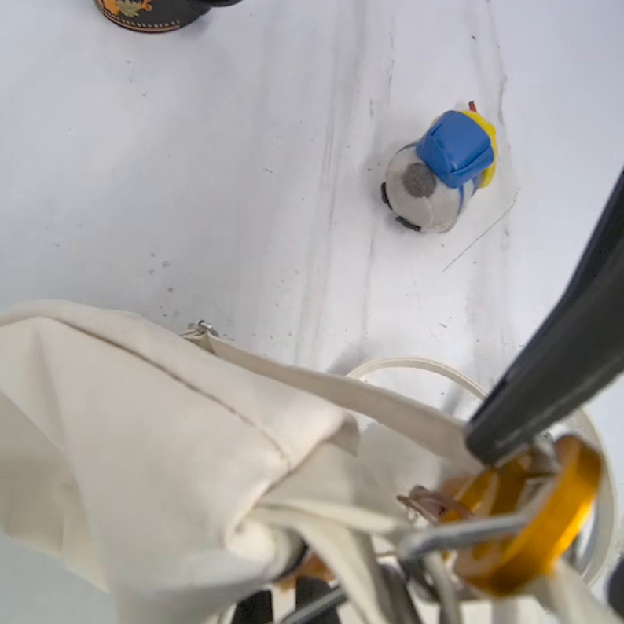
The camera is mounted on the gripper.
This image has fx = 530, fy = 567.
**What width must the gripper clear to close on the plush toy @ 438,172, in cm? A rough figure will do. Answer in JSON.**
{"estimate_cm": 5}

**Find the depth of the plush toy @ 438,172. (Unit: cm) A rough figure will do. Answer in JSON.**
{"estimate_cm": 34}

